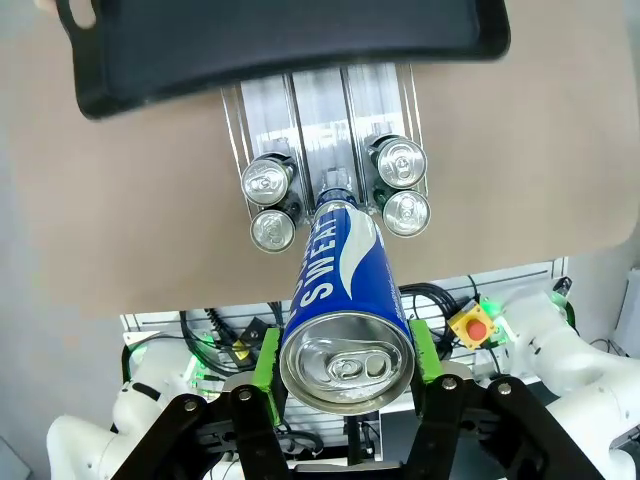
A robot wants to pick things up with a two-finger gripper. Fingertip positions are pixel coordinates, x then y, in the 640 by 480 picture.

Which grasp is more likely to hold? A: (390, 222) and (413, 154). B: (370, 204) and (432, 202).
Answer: B

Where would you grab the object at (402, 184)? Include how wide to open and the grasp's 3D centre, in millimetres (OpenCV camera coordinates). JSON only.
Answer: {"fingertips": [[370, 187], [427, 181]], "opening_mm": 66, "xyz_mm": [90, -67, 397]}

